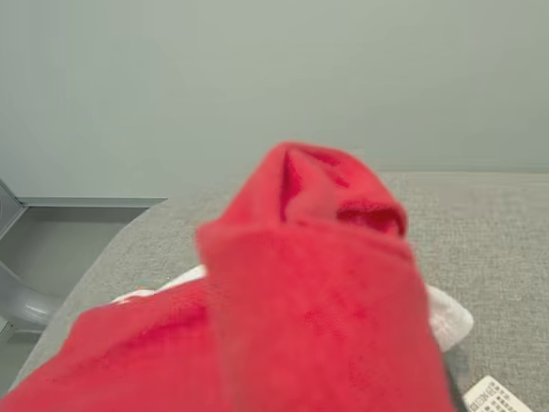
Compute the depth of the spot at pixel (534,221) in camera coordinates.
It's 20.3 centimeters away.
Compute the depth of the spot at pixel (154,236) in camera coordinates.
It's 27.5 centimeters away.
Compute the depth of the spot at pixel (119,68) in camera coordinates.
It's 59.0 centimeters away.
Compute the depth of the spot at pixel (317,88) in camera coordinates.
It's 53.0 centimeters away.
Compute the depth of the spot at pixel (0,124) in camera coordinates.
It's 71.5 centimeters away.
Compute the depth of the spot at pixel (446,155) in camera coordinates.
It's 54.1 centimeters away.
